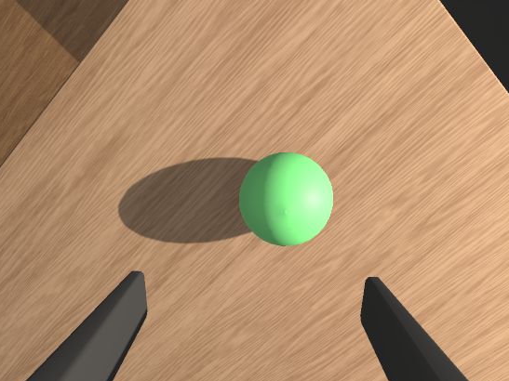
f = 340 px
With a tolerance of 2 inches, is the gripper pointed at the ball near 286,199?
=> Yes.
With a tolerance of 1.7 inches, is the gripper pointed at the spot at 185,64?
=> No.
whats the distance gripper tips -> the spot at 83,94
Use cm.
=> The gap is 23.9 centimetres.
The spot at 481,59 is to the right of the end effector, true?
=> Yes.
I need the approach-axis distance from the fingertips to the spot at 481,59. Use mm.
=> Looks like 179 millimetres.
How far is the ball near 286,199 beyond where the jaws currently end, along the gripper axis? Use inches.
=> Approximately 4.5 inches.
